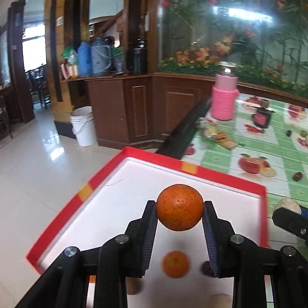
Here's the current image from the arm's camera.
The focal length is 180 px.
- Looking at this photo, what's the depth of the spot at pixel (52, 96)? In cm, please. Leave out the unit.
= 187.5
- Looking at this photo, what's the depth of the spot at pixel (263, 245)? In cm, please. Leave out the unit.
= 16.6
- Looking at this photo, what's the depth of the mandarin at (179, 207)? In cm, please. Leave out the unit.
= 10.2
